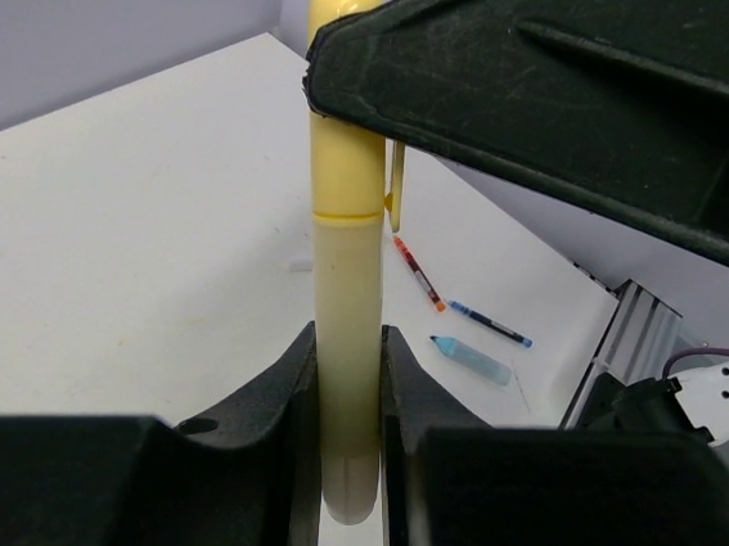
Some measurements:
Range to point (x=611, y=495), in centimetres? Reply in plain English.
Roughly 3.2 cm.
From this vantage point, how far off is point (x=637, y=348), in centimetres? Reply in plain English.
Somewhere near 67.1 cm.
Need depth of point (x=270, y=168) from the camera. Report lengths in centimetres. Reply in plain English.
Looks like 66.1 cm.
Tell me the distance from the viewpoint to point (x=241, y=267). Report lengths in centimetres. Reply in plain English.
Approximately 56.7 cm.
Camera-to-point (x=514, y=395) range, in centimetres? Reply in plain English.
Maybe 57.8 cm.
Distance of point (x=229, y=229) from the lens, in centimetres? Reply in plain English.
59.1 cm or so.
